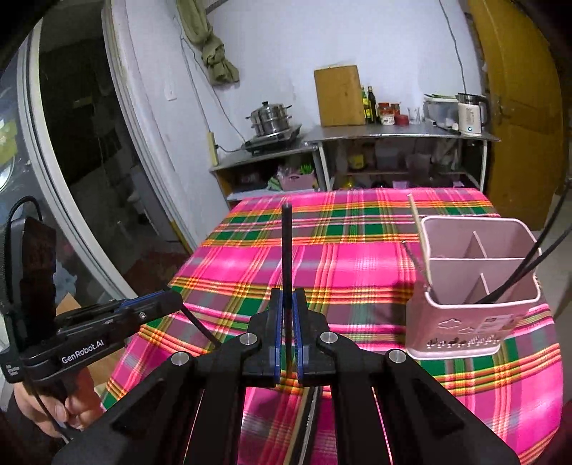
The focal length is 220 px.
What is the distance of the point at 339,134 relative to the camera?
1.12m

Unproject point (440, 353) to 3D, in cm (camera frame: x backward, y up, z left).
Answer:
(-19.1, -13.7, -18.9)

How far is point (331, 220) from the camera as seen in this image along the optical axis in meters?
0.50

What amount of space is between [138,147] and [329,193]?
1.22 meters

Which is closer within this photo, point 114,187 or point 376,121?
point 376,121

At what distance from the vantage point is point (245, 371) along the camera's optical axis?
2.58 inches

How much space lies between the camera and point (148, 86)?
2.743ft

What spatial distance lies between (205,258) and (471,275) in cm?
50.8

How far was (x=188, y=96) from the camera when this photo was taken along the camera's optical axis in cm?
111.0

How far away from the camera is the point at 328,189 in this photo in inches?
51.14

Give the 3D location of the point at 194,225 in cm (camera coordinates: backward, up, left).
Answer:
(-136.5, 10.2, 59.5)

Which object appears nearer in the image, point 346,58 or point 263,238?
point 263,238

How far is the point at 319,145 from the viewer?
3.701ft

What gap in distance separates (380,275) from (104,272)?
1.17m

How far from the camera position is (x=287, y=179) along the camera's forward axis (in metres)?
1.30

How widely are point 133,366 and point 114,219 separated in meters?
2.91

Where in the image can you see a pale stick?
(416,215)

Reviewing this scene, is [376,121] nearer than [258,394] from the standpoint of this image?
No
